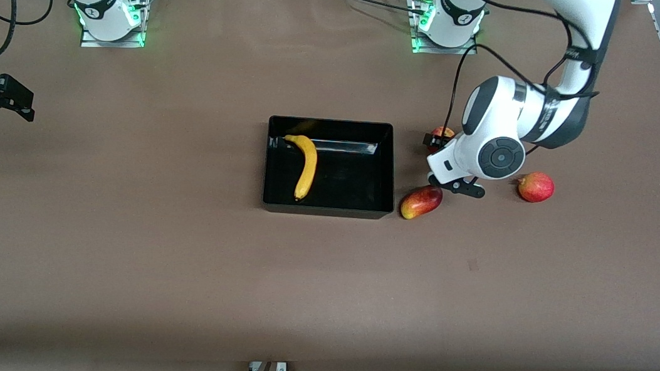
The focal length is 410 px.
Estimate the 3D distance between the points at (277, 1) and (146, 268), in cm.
90.5
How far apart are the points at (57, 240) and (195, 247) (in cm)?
36.0
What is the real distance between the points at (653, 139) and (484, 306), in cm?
71.5
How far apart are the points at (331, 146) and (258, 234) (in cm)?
32.0
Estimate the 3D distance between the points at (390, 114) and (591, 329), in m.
0.732
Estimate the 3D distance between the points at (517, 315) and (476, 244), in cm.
19.2
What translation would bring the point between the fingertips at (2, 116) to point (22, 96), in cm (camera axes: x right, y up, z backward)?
6.4, 2.1, 5.1
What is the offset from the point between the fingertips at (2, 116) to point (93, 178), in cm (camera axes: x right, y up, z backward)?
-4.4, -9.7, -43.5
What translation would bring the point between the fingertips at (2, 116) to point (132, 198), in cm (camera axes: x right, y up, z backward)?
7.0, -15.2, -41.9
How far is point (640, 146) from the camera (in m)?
1.151
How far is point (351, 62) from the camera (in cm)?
123.8
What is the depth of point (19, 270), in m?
1.035
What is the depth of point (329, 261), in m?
1.049
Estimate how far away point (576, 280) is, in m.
1.034
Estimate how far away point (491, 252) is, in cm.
105.7
